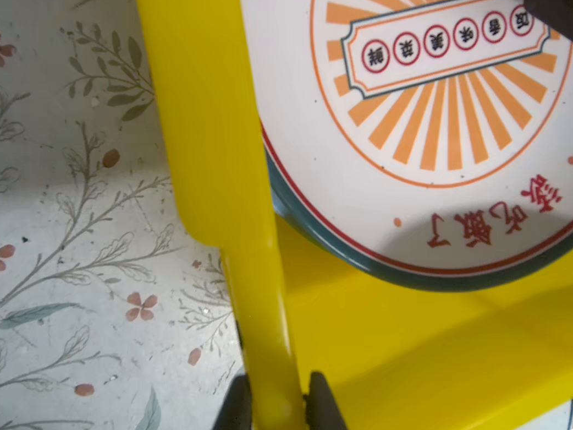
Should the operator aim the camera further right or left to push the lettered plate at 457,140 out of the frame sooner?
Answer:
left
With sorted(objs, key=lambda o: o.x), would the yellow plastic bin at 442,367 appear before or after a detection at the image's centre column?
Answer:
after
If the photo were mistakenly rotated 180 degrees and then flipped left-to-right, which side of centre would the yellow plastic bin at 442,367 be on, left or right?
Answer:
right
